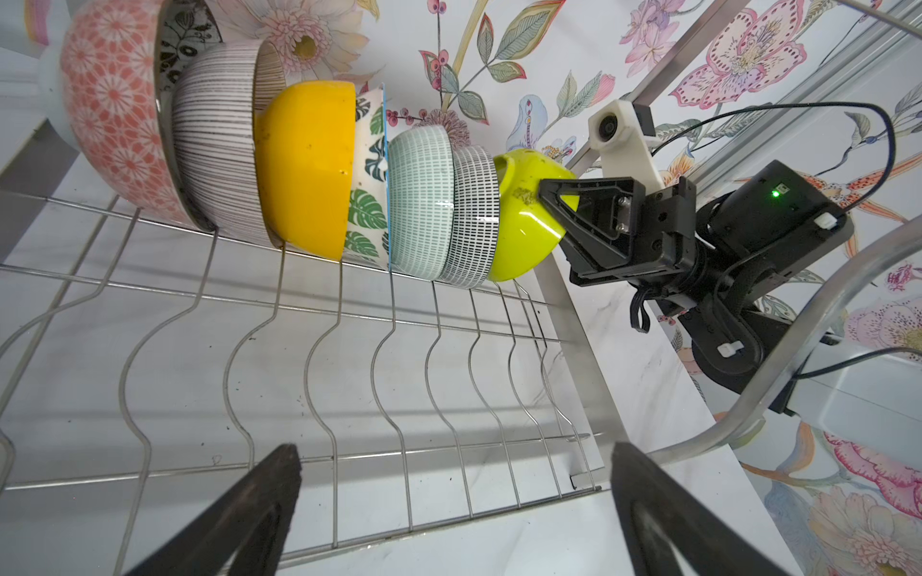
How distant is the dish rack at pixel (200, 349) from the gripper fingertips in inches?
7 inches
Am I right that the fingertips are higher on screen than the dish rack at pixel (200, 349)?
no
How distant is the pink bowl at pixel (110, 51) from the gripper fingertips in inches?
8 inches
